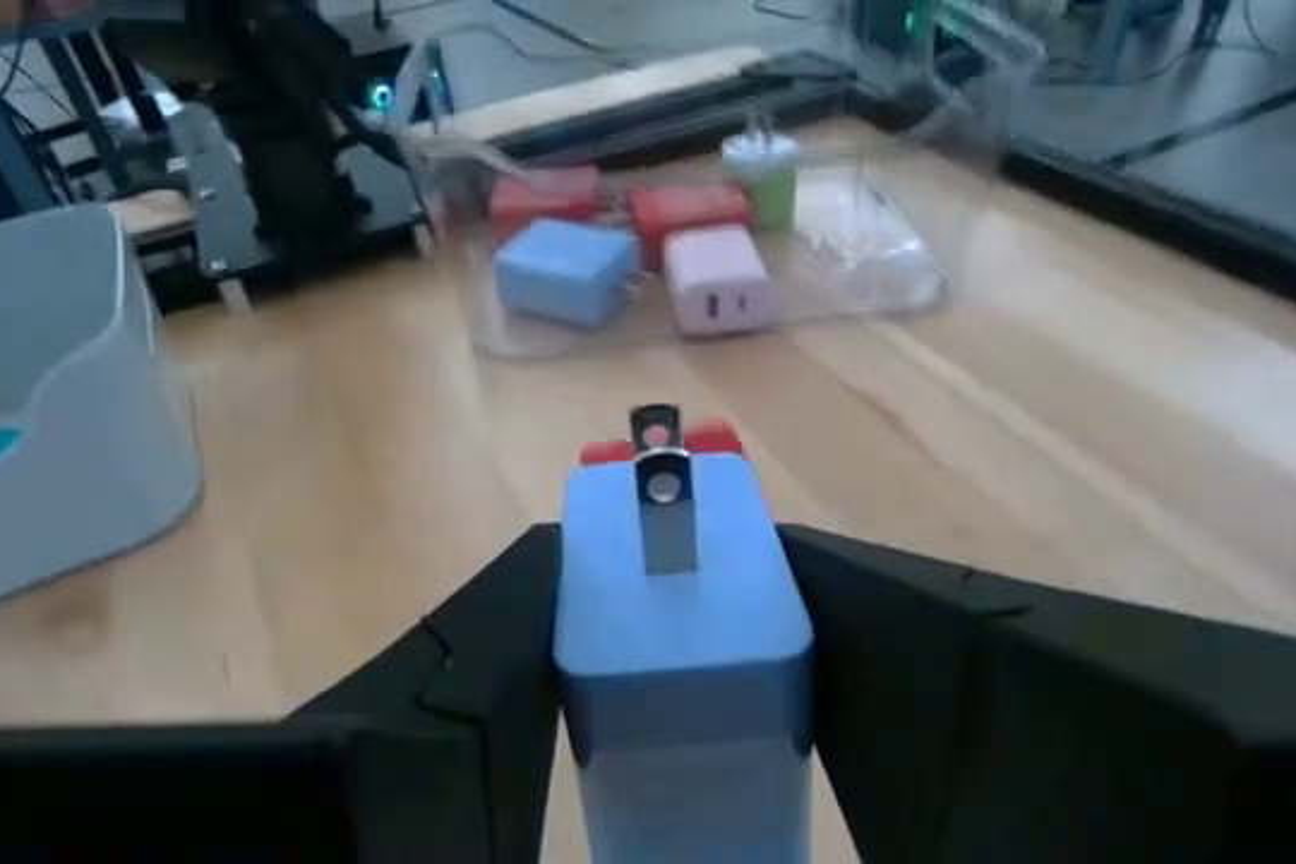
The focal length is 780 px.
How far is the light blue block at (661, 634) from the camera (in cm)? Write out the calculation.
True span ≈ 2.7 cm
Edges: (555, 634), (812, 634)
Span in the image = 812 - 555 = 257 px
Depth = focal length × true span / span in the image = 780 × 2.7 / 257 = 8.2 cm
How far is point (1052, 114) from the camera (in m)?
2.590
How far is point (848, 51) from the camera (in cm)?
57.2
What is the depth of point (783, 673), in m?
0.081
